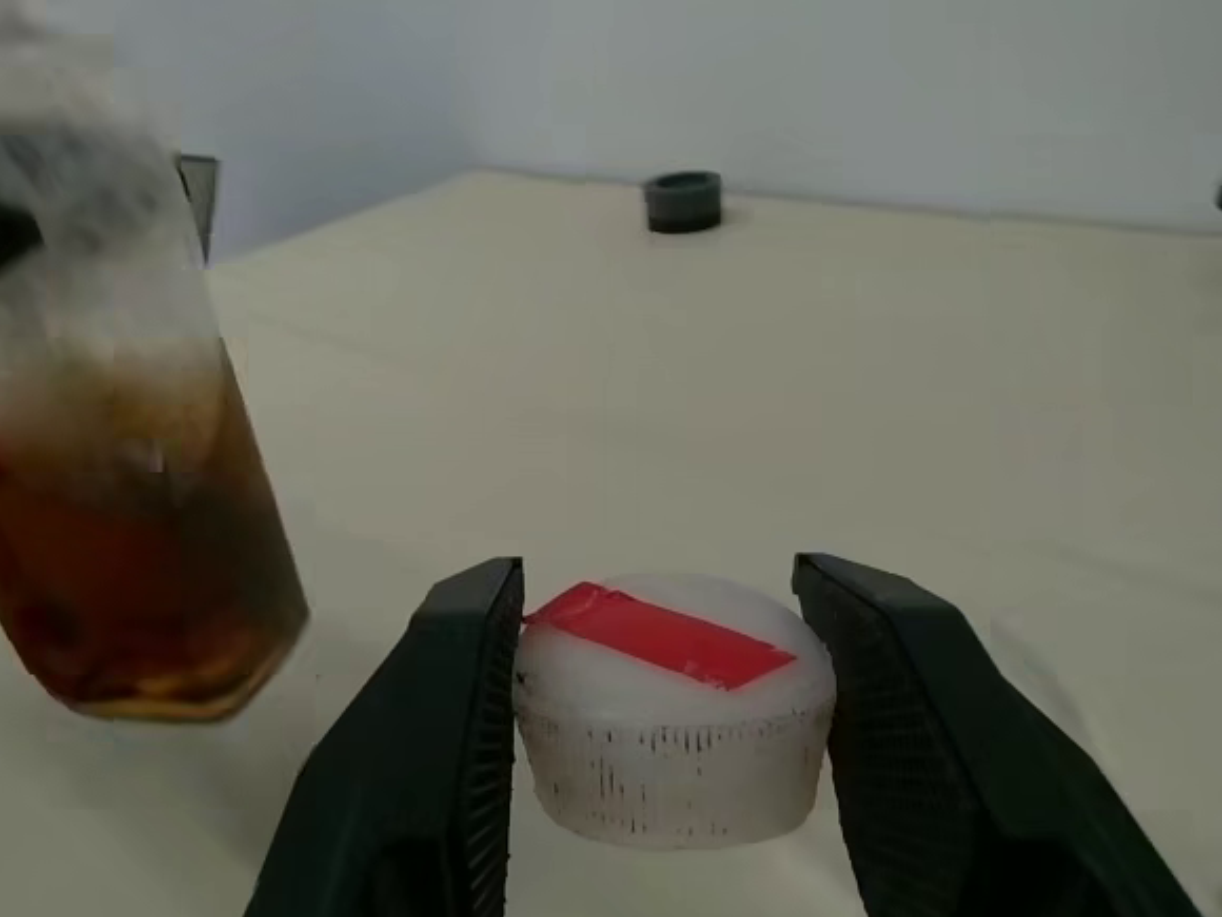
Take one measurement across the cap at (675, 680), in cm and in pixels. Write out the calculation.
Physical size ≈ 2.9 cm
Endpoints: (675, 576), (675, 848)
Apparent size = 848 − 576 = 272 px
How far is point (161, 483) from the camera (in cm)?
16.8
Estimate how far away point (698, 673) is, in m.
0.082
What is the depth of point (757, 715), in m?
0.077
